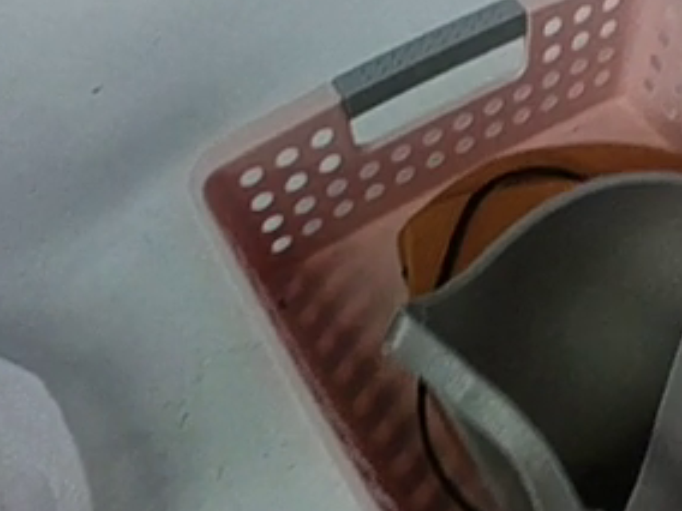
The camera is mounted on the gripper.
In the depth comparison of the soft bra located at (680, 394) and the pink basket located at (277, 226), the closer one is the soft bra.
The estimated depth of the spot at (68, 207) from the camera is 0.393 m.
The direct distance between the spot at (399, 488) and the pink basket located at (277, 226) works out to 0.112 m.
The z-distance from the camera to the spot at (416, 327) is 0.224 m.
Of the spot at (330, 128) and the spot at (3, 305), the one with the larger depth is the spot at (3, 305).
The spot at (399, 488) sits 0.303 m from the camera.
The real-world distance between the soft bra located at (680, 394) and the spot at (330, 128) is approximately 0.154 m.
